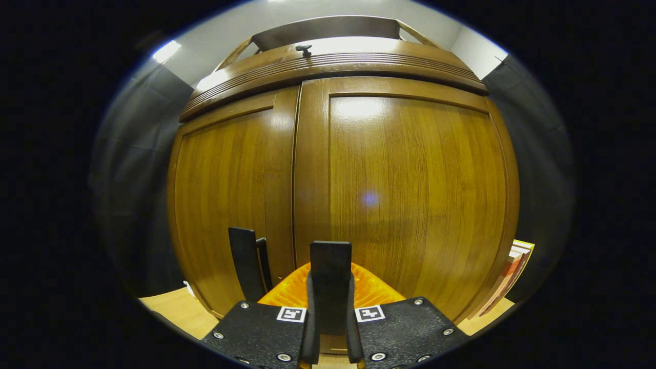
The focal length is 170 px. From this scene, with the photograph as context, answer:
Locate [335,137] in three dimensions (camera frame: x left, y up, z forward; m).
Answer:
(-0.007, 0.059, 0.160)

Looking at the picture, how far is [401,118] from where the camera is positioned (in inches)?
5.83

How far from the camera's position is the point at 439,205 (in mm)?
137

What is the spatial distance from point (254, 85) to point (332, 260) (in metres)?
0.274

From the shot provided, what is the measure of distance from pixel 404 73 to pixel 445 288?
0.317 m

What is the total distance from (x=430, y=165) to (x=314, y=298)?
0.536 feet

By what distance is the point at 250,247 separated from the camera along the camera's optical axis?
12.8 centimetres

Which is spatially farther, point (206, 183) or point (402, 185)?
point (206, 183)

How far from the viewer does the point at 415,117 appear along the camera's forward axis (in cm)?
14.5

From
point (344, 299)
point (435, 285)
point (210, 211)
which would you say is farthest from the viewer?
point (210, 211)

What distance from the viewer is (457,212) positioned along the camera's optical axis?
132 mm

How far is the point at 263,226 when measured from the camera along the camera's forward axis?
16.9 centimetres

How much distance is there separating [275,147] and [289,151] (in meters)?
0.021

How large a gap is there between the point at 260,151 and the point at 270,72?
6.17 inches

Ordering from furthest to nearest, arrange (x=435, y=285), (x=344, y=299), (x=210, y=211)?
(x=210, y=211) → (x=435, y=285) → (x=344, y=299)

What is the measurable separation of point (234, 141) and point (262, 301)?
209mm

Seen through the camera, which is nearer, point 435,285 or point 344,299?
point 344,299

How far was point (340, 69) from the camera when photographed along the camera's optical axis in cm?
16.3

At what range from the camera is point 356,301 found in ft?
0.247

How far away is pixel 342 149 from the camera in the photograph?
158 millimetres

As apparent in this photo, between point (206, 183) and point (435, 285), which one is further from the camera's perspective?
point (206, 183)

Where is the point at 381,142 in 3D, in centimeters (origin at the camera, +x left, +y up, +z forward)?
(-5.2, 5.1, 15.1)

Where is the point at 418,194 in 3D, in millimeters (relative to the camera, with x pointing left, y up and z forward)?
(-87, -7, 142)
